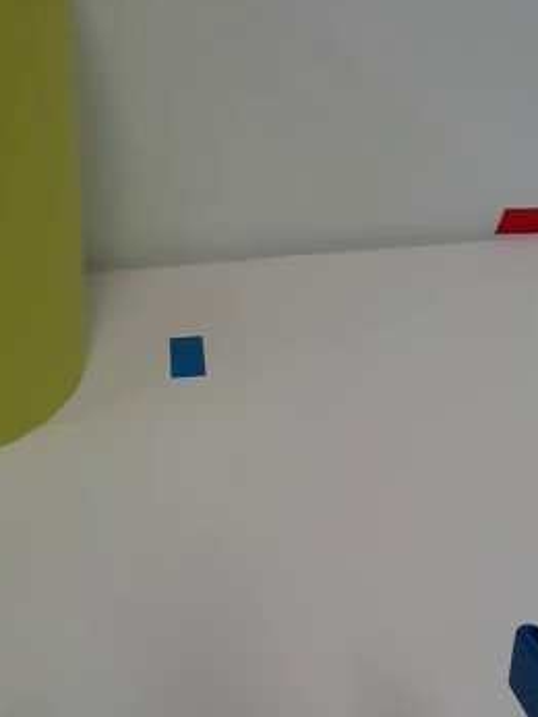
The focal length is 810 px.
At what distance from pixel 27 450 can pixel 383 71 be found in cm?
29.4

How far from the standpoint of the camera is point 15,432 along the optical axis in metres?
0.390

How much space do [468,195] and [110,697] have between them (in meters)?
0.395

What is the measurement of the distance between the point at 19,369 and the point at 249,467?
0.117 meters

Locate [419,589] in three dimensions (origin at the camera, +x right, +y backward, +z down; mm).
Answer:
(60, -324, 93)

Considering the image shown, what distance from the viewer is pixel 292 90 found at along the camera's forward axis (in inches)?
18.93

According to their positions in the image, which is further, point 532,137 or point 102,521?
point 532,137

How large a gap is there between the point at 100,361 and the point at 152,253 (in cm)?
10.8

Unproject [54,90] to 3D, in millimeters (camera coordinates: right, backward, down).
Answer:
(-87, -332, -108)

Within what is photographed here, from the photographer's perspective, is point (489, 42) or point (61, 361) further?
point (489, 42)

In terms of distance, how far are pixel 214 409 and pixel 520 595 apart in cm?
17.1

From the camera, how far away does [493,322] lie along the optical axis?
48.1cm

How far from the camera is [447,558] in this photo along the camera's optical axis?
0.338 metres

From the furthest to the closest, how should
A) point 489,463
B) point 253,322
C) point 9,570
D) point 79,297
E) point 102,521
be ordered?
point 253,322
point 79,297
point 489,463
point 102,521
point 9,570

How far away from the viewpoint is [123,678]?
28.6cm

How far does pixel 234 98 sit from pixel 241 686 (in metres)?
0.329

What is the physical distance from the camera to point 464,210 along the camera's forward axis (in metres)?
0.551

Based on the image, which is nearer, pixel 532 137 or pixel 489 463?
pixel 489 463

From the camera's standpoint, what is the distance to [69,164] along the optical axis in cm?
36.5

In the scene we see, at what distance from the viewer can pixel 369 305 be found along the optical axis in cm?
49.4

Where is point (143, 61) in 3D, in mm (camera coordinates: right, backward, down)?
(-69, -455, -163)

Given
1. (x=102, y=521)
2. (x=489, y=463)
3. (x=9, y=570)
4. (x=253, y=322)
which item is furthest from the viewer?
(x=253, y=322)

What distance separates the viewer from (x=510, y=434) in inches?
15.86
